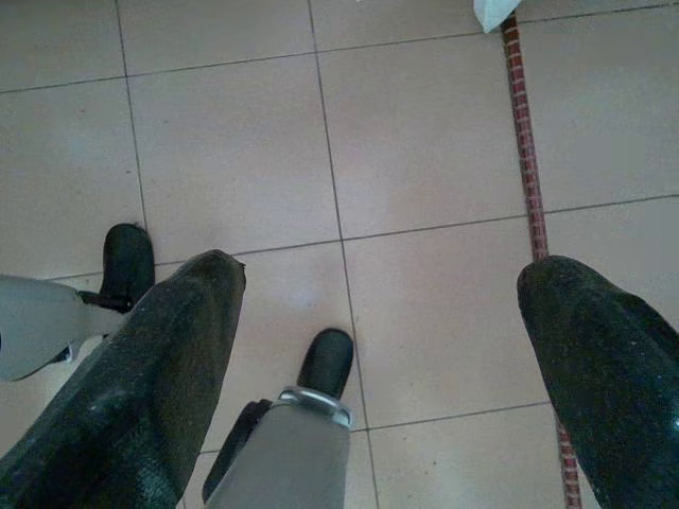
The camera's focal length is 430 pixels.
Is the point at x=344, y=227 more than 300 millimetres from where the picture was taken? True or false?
true

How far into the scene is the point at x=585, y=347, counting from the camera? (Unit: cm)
7.3 centimetres

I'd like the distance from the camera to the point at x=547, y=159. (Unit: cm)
66.2 centimetres

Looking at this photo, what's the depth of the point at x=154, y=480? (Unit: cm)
6.2 centimetres

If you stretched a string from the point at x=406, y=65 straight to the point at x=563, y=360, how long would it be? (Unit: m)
0.665 metres

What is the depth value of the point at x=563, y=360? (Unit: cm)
8.1 centimetres

